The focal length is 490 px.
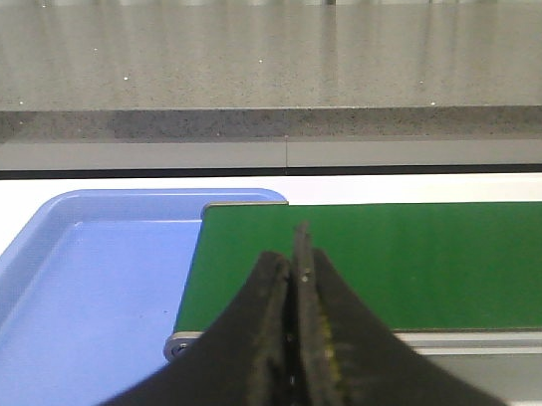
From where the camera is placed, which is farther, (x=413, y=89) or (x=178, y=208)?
(x=413, y=89)

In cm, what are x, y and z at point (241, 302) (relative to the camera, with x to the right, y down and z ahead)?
(-0.5, 1.8, 9.3)

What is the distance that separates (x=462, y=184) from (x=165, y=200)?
35.1 cm

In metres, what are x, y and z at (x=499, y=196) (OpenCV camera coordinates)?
(0.266, -0.008, 0.562)

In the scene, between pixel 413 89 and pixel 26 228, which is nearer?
pixel 26 228

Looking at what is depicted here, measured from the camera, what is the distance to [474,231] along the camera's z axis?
1.332 feet

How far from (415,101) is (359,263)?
27.5cm

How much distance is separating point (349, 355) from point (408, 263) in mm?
320

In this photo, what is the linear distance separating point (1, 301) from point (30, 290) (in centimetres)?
3.1

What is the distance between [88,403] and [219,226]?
0.16m

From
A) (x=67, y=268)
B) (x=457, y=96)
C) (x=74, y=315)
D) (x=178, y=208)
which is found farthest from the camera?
(x=457, y=96)

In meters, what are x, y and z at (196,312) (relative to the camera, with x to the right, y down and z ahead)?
(-0.051, 0.075, 0.344)

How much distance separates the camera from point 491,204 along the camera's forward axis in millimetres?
436

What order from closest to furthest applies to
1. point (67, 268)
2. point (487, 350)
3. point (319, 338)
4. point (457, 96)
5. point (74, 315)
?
point (319, 338)
point (487, 350)
point (74, 315)
point (67, 268)
point (457, 96)

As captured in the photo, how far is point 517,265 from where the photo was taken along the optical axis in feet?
1.22

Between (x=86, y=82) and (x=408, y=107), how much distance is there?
1.395 ft

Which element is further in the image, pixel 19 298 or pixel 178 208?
pixel 178 208

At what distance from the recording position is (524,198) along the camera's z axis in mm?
556

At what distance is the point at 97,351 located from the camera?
1.313 ft

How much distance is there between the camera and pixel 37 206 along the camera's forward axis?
580 millimetres

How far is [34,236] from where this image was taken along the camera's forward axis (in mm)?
490

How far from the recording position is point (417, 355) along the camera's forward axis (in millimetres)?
73

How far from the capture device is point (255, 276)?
0.341 ft
